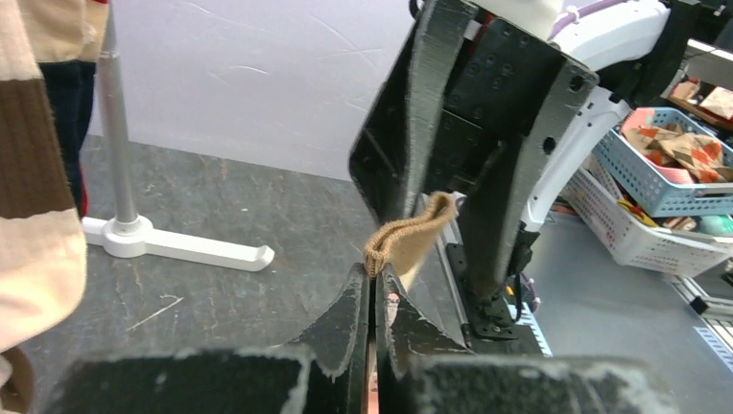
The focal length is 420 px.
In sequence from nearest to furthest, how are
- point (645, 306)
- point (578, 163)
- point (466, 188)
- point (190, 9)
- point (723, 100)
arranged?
point (466, 188), point (578, 163), point (190, 9), point (645, 306), point (723, 100)

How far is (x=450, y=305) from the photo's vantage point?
612mm

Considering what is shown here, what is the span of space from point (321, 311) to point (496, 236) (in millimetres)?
393

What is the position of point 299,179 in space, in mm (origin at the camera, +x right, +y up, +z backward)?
(-126, 51, -792)

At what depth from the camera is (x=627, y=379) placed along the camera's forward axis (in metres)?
0.031

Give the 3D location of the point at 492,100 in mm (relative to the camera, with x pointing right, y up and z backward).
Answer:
(65, 55, -212)

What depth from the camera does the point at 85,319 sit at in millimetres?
452

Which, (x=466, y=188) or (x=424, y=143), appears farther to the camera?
(x=466, y=188)

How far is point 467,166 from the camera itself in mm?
233

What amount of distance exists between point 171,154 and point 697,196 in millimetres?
947

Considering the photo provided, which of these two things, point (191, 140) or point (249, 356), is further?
point (191, 140)

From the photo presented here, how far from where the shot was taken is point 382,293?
105mm

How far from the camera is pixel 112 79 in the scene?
416mm

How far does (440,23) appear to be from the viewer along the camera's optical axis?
180 mm

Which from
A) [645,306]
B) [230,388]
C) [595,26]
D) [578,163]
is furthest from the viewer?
[645,306]

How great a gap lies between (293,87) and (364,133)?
57.8cm

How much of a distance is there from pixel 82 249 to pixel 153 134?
2.130 ft

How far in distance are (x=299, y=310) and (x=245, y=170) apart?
337 millimetres

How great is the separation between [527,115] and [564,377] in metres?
0.196

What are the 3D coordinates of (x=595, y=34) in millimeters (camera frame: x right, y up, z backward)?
(210, 159, -374)

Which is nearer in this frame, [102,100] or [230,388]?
[230,388]

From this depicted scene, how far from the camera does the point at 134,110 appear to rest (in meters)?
0.760

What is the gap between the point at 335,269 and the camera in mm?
614
